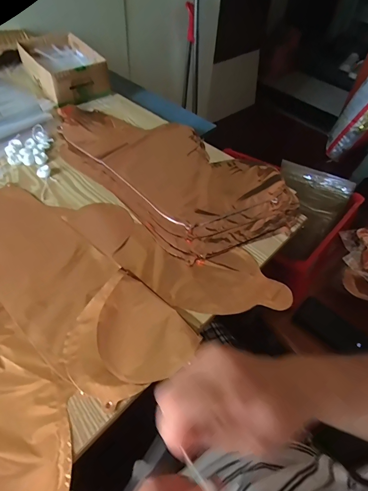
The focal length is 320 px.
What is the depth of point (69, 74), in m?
0.666
